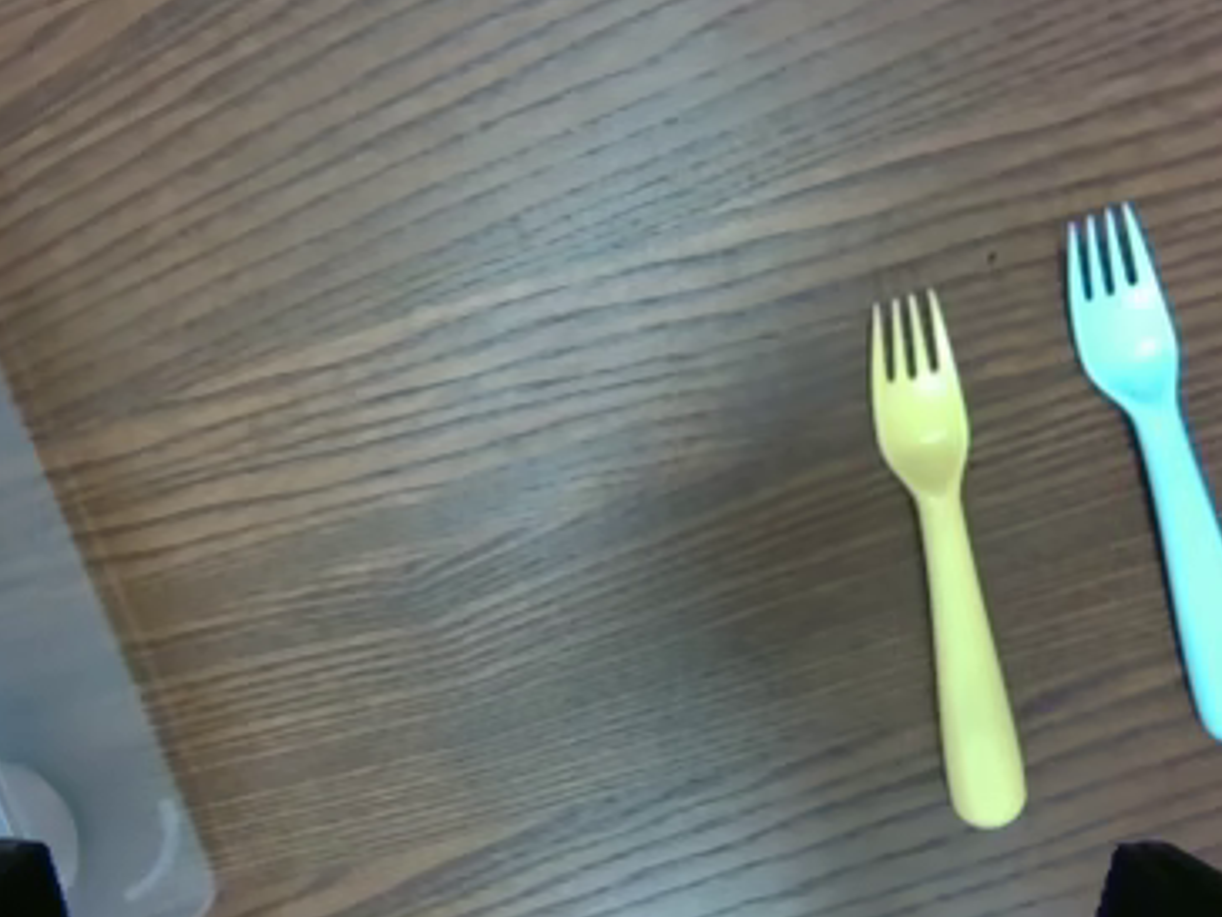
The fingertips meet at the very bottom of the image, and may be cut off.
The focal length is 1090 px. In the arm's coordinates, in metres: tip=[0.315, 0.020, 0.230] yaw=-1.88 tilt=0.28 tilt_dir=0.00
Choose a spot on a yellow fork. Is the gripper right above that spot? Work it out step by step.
Yellow fork: at (948, 579)
Going straight down, the gripper lands at: (635, 498)
Gap right in the picture ≈ 0.091 m
Gap up in the picture ≈ -0.020 m
Picture right, in the arm's axes = (cos(yaw), sin(yaw)) = (cos(-1.88), sin(-1.88)) = (-0.304, -0.953)
Picture up, in the arm's axes = (-sin(yaw), cos(yaw)) = (0.953, -0.304)
Move = gap right × picture right + gap up × picture up = 0.091 × (-0.304, -0.953) + (-0.020) × (0.953, -0.304) = (-0.047, -0.081) m
Goal = tip + move = (0.315, 0.020) + (-0.047, -0.081) = (0.268, -0.061) m
Distance to move = √((-0.047)² + (-0.081)²) = 0.094 m
Lined up (within 0.02 m)? 0.094 ≥ 0.02, so no
